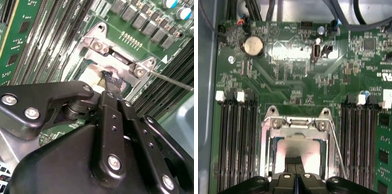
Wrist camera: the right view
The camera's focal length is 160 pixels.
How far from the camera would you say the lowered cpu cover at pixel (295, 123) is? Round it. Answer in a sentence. The range from the camera to the lowered cpu cover at pixel (295, 123) is 16 centimetres.
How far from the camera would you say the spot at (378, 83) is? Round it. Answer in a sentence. The range from the camera to the spot at (378, 83) is 17 centimetres.
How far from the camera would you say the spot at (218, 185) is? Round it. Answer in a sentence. The range from the camera to the spot at (218, 185) is 16 centimetres.
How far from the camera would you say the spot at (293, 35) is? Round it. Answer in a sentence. The range from the camera to the spot at (293, 35) is 17 centimetres.
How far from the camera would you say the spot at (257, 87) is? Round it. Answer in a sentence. The range from the camera to the spot at (257, 87) is 17 centimetres.
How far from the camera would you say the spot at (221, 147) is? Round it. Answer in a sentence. The range from the camera to the spot at (221, 147) is 16 centimetres.
